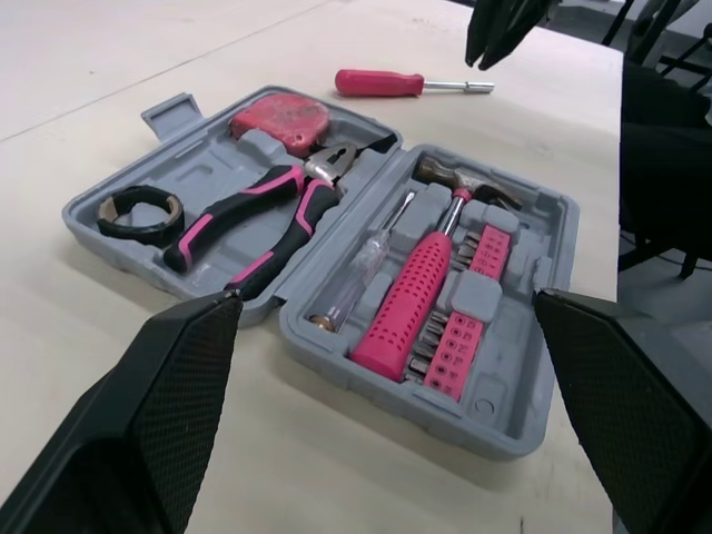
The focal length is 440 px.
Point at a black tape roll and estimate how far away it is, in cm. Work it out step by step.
Position in the image: (159, 234)
Opposite edges: (100, 205), (184, 223)
Apparent span = √((184 - 100)² + (223 - 205)²) = 86 px
Actual span ≈ 4.5 cm
Distance = focal length · actual span / apparent span = 440 · 4.5 / 86 = 23.0 cm
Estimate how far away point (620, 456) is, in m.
0.071
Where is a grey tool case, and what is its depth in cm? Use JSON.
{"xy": [198, 164], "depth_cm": 27.3}
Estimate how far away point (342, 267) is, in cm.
22.7
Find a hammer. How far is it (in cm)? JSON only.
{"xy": [382, 350], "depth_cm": 19.0}
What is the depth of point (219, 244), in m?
0.232
